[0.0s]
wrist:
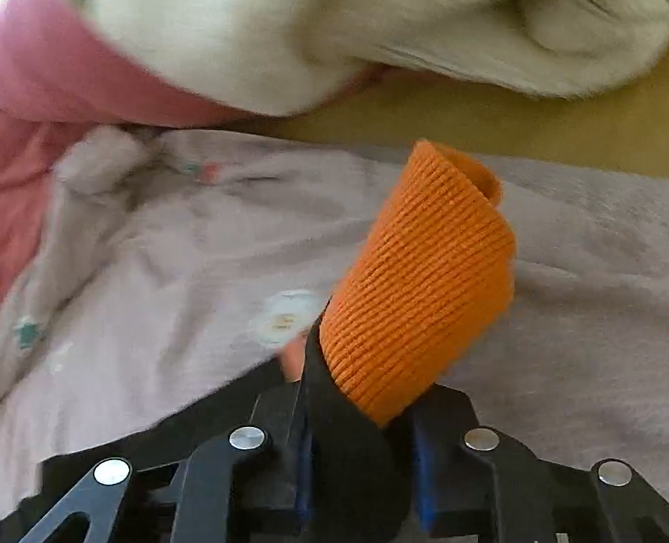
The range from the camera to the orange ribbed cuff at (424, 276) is 9 cm.
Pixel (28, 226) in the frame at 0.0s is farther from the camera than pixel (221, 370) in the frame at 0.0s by 18 cm.
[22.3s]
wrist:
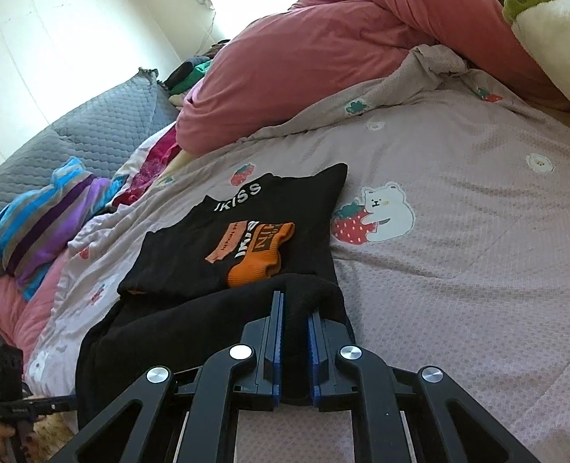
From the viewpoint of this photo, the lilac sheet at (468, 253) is 18 cm away.
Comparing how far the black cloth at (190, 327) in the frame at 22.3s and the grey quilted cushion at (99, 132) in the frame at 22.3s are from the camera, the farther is the grey quilted cushion.
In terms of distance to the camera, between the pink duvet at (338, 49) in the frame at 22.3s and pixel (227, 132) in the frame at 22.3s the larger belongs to pixel (227, 132) in the frame at 22.3s.
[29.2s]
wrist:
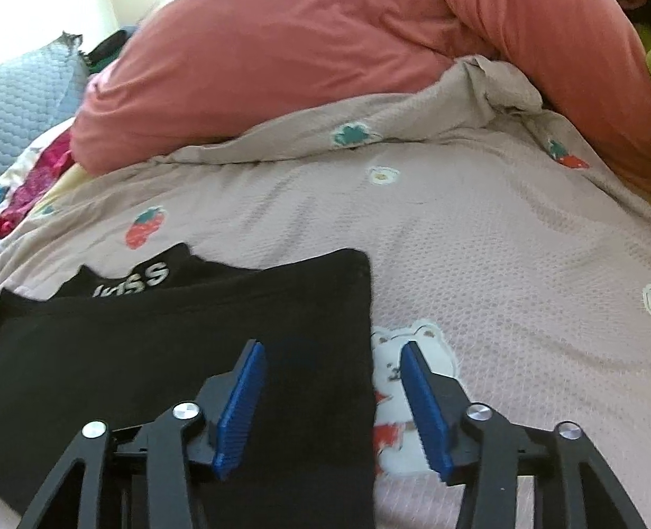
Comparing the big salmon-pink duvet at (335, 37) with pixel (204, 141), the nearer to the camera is the big salmon-pink duvet at (335, 37).
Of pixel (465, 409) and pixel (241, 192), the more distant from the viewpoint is pixel (241, 192).
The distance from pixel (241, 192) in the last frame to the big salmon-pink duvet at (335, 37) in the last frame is 21 cm.
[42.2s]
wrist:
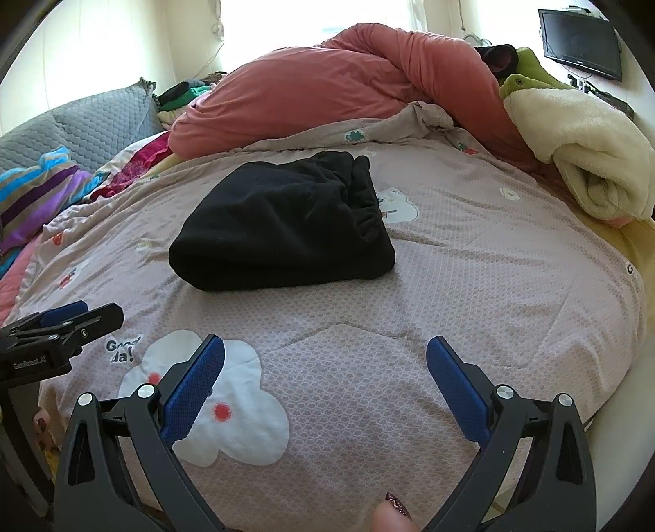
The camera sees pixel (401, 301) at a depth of 18 cm.
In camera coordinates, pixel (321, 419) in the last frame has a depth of 12 cm.
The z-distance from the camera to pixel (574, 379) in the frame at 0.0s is 11 cm.
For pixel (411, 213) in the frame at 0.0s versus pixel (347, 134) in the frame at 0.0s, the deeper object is pixel (347, 134) in the frame at 0.0s.
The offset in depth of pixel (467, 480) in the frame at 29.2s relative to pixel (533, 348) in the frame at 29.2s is -9 cm.
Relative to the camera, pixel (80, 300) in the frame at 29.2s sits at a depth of 25 cm.
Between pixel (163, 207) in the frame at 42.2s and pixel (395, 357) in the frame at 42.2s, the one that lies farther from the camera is pixel (163, 207) in the frame at 42.2s.
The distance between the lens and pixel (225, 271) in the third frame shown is 24 cm.
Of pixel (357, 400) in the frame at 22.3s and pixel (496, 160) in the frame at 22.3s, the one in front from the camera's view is pixel (357, 400) in the frame at 22.3s.
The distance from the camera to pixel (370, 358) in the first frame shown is 9 cm.
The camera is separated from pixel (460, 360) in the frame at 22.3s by 13 cm.
